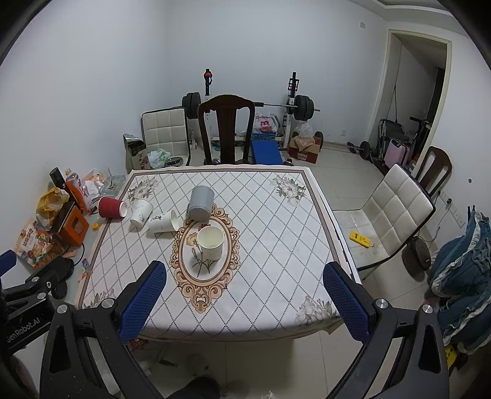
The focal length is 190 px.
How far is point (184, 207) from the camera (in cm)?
69.9
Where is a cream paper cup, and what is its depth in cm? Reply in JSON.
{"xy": [210, 242], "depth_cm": 49.7}
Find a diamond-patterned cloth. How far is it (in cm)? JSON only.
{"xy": [276, 239], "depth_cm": 60.9}
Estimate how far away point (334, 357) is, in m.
0.809
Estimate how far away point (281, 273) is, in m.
0.526
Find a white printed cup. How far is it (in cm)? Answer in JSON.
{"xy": [162, 221], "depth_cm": 57.2}
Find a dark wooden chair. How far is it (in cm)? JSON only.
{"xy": [227, 131], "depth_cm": 136.2}
